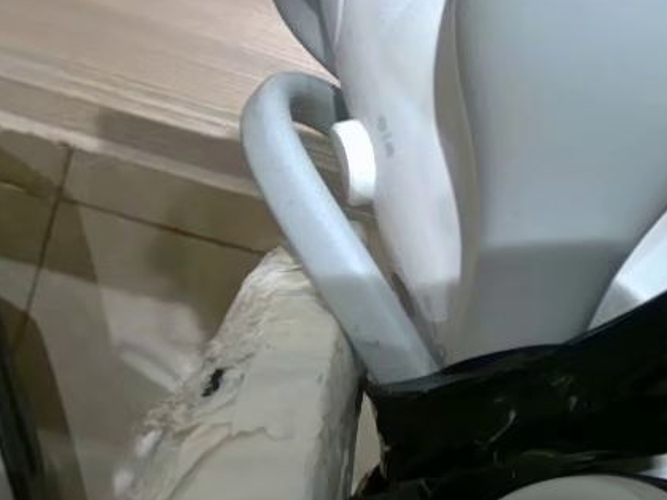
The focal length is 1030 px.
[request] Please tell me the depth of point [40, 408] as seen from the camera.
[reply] 34.7 in.
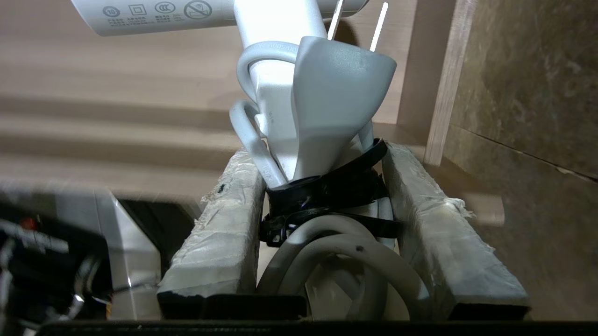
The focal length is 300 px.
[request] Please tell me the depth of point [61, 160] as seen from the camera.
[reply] 11.1 in.
